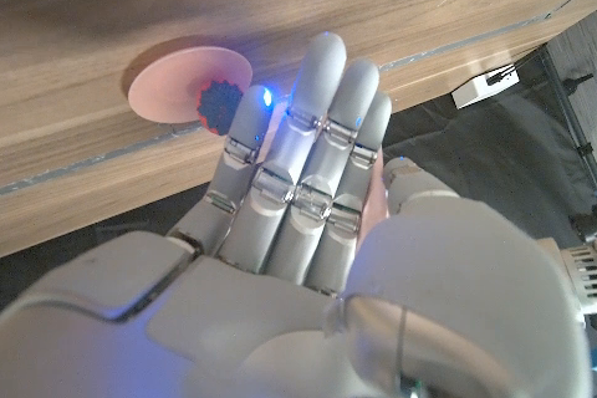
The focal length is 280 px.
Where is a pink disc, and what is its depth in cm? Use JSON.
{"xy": [169, 82], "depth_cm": 21.4}
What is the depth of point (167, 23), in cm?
17.0
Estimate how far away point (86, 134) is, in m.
0.244
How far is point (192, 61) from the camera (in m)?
0.204
